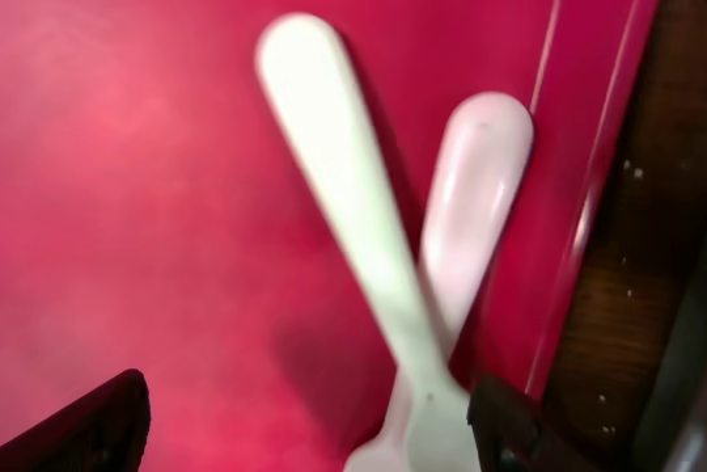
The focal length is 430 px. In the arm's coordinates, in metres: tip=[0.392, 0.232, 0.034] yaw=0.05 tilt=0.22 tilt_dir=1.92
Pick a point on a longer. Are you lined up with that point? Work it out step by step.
Longer: at (344, 197)
Where the gripper would land: (317, 316)
Error right in the picture: about 0.008 m
Error up in the picture: about 0.040 m
Picture right, in the arm's axes = (cos(yaw), sin(yaw)) = (cos(0.05), sin(0.05)) = (0.999, 0.050)
Picture up, in the arm's axes = (-sin(yaw), cos(yaw)) = (-0.050, 0.999)
Move = error right * picture right + error up * picture up = 0.008 * (0.999, 0.050) + 0.040 * (-0.050, 0.999) = (0.006, 0.040) m
Goal = tip + move = (0.392, 0.232) + (0.006, 0.040) = (0.398, 0.272) m
Distance to move = sqrt(0.006^2 + 0.040^2) = 0.040 m
Lined up (within 0.02 m)? 0.040 >= 0.02, so no
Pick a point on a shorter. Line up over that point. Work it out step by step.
Shorter: at (478, 184)
Where the gripper would land: (317, 316)
Error right in the picture: about 0.043 m
Error up in the picture: about 0.043 m
Picture right, in the arm's axes = (cos(yaw), sin(yaw)) = (cos(0.05), sin(0.05)) = (0.999, 0.050)
Picture up, in the arm's axes = (-sin(yaw), cos(yaw)) = (-0.050, 0.999)
Move = error right * picture right + error up * picture up = 0.043 * (0.999, 0.050) + 0.043 * (-0.050, 0.999) = (0.041, 0.045) m
Goal = tip + move = (0.392, 0.232) + (0.041, 0.045) = (0.433, 0.277) m
Distance to move = sqrt(0.041^2 + 0.045^2) = 0.061 m
Lined up before the move (within 0.02 m)? 0.061 >= 0.02, so no
